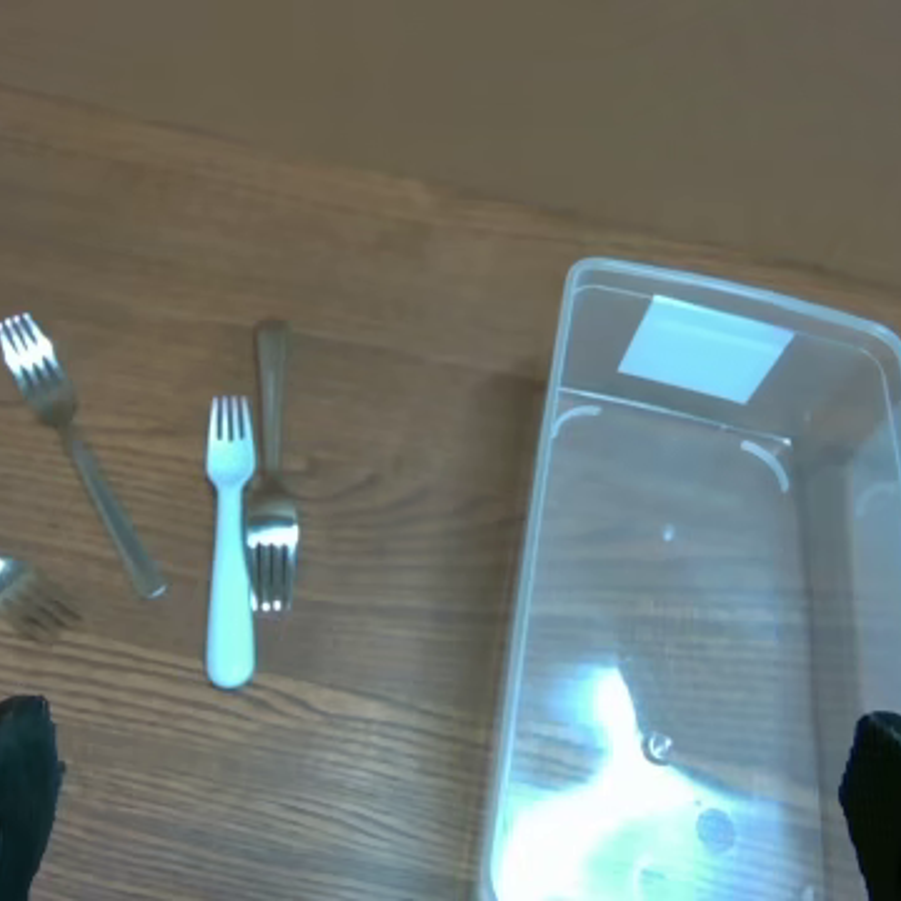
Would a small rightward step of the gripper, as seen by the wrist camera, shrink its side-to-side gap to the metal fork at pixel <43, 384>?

no

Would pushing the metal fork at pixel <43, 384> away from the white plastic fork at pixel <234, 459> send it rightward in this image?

no

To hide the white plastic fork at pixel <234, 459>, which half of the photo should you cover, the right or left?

left

